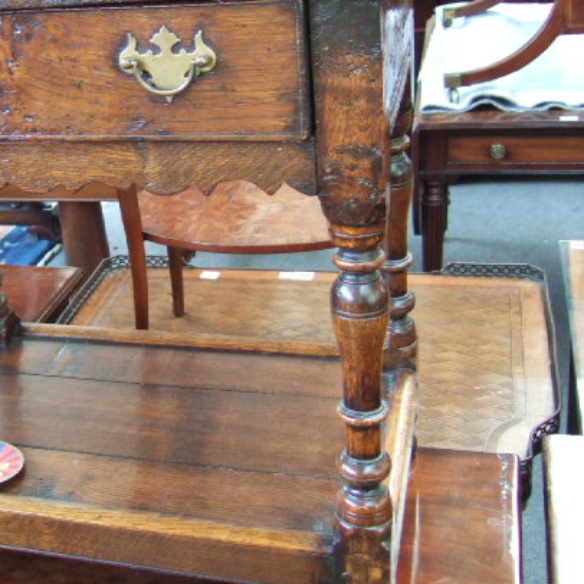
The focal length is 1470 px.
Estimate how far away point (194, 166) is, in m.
1.381
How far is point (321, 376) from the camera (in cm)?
172.5
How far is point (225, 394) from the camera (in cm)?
171.5
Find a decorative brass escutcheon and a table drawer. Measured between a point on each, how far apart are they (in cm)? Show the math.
Decorative brass escutcheon: at (166, 62), depth ~ 134.2 cm
Table drawer: at (61, 76), depth ~ 138.2 cm
Offset across the image ~ 9.8 cm
Depth offset = 138.2 - 134.2 = 4.0 cm
Distance = sqrt(offset across the image**2 + depth offset**2) = sqrt(9.8**2 + 4.0**2) = 10.6 cm
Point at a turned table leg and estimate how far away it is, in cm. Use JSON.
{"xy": [400, 251], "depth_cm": 168.9}
